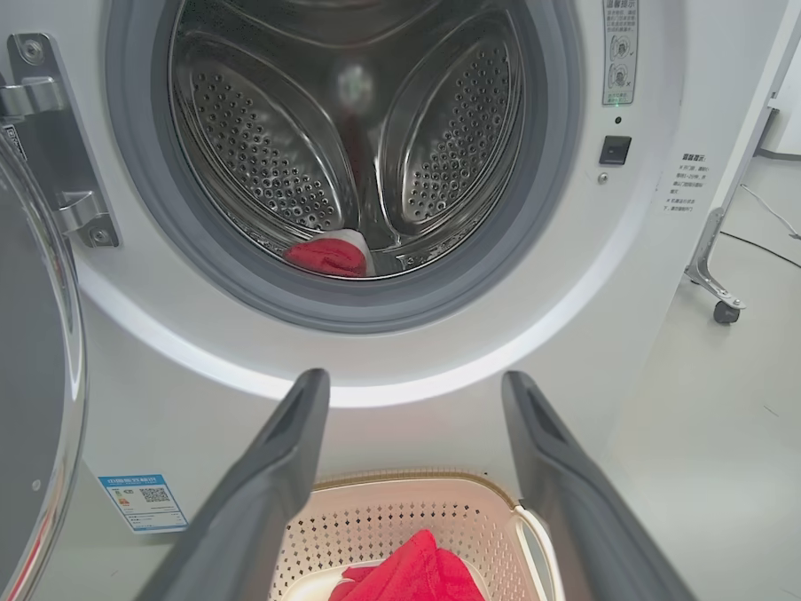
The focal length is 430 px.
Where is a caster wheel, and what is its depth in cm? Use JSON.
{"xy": [725, 313], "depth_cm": 98.4}
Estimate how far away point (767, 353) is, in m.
0.901
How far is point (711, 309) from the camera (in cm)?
103.6
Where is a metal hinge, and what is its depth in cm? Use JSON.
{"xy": [30, 105], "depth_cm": 23.2}
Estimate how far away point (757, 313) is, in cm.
103.5
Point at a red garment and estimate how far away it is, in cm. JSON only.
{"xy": [409, 597], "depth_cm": 40.8}
